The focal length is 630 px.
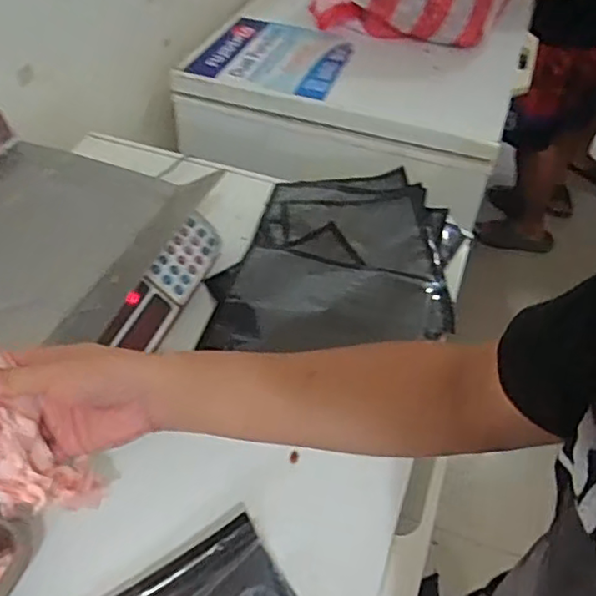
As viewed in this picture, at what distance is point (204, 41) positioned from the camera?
4.527ft

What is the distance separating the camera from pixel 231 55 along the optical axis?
1.273 meters

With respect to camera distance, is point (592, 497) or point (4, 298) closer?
point (592, 497)

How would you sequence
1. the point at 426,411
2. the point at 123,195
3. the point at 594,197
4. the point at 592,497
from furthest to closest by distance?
1. the point at 594,197
2. the point at 123,195
3. the point at 426,411
4. the point at 592,497

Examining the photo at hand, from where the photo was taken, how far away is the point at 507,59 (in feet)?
4.091

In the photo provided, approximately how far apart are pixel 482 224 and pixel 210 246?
5.393 feet

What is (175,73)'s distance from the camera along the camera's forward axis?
1.190 meters

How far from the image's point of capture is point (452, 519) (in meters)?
1.546

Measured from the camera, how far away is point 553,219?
7.392 ft

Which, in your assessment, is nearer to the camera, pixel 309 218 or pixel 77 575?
pixel 77 575

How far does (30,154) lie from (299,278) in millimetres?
382

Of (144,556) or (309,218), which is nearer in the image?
(144,556)

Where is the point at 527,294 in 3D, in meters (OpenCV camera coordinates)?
(0.805, -0.017, 2.209)

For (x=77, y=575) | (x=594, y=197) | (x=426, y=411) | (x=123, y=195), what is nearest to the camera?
(x=426, y=411)

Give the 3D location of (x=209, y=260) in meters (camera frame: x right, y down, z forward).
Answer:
(-0.112, -0.049, 0.782)

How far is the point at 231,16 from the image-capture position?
4.627ft

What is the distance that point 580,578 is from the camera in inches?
11.48

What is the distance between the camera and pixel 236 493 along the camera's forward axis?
1.998 ft

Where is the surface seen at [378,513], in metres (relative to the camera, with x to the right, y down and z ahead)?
(0.077, 0.207, 0.611)

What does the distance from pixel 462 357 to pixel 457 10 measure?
0.946 metres

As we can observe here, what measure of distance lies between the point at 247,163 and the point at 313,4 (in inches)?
14.86

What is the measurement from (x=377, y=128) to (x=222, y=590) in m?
0.825

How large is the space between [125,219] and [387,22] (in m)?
0.800
